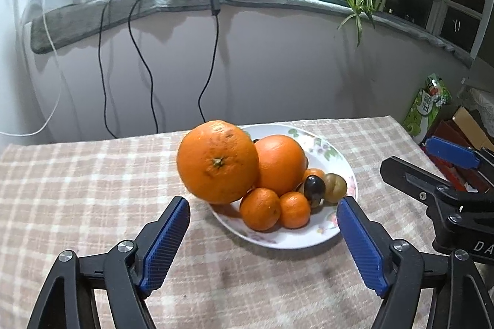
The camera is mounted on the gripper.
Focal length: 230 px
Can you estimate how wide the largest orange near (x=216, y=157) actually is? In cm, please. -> About 6.8 cm
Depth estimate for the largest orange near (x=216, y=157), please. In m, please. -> About 0.178 m
